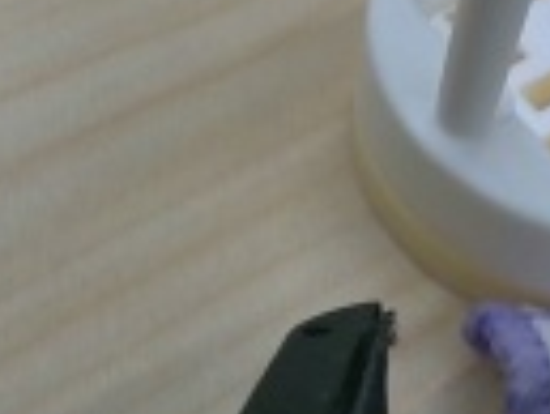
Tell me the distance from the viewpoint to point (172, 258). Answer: 13.9 centimetres
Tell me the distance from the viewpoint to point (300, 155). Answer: 14.8 centimetres
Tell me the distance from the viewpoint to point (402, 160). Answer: 12.3 centimetres
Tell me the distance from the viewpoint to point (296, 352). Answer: 9.0 centimetres
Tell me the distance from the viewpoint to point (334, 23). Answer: 16.3 centimetres
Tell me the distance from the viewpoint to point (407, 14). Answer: 12.8 centimetres
